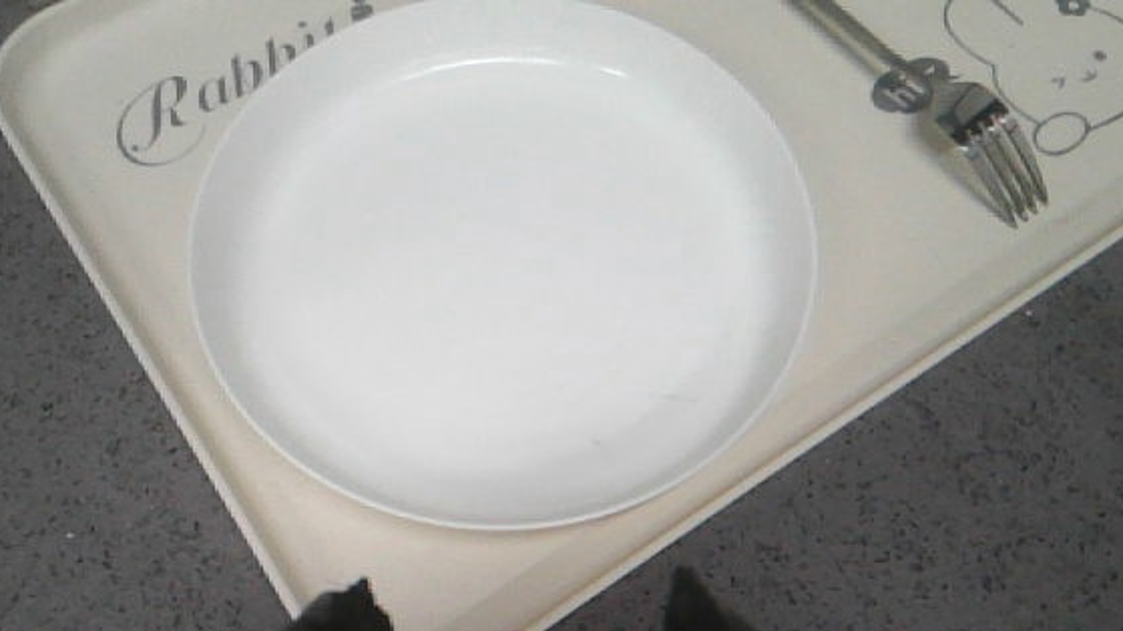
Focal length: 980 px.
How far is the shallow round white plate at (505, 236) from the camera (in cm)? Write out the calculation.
True size ≈ 18.5 cm
Opposite edges: (191, 264), (814, 264)
Size in pixels = 814 − 191 = 623 px
Distance = focal length × true size / size in pixels = 980 × 18.5 / 623 = 29.1 cm
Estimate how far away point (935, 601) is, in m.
0.271
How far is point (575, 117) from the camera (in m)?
0.332
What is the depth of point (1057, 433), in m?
0.290
